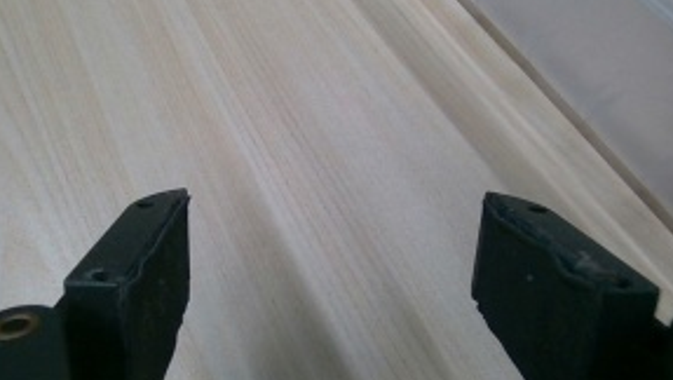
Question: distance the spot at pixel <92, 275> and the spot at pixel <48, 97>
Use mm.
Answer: 119 mm

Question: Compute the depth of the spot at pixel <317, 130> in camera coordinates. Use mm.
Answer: 155 mm

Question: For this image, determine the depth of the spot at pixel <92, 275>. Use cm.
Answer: 6.6 cm

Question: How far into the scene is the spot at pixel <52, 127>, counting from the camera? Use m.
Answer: 0.153 m

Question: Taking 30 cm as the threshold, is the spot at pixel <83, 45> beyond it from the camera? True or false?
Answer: false

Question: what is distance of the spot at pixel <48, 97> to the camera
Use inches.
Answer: 6.2 in

